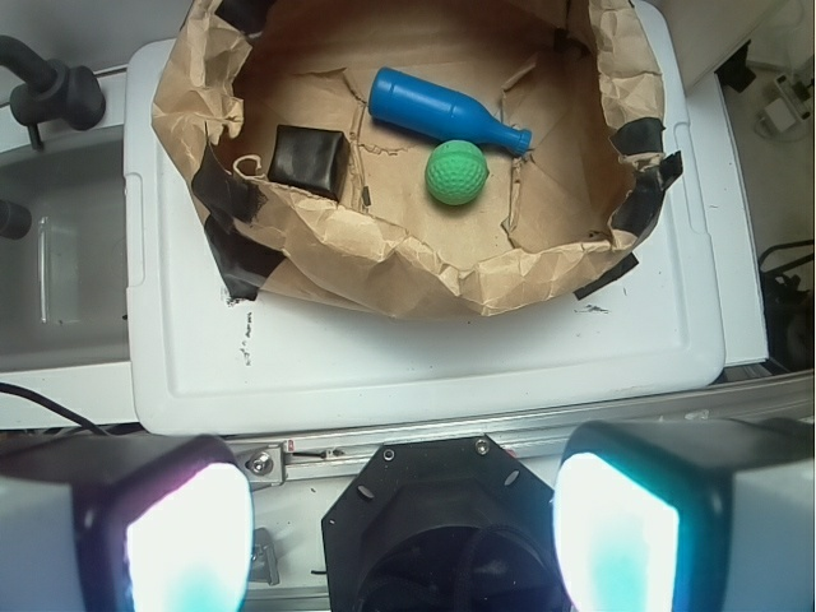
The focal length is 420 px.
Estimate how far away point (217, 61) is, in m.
0.205
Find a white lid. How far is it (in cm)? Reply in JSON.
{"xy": [381, 370], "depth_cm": 28.6}
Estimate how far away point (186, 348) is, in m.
0.288
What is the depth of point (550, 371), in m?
0.284
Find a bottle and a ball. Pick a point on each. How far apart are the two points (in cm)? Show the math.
Bottle: at (441, 111), depth ~ 27.2 cm
Ball: at (457, 172), depth ~ 26.1 cm
Offset across the image ~ 4.5 cm
Depth offset = 27.2 - 26.1 = 1.1 cm
Straight-line distance = sqrt(offset across the image**2 + depth offset**2) = sqrt(4.5**2 + 1.1**2) = 4.6 cm
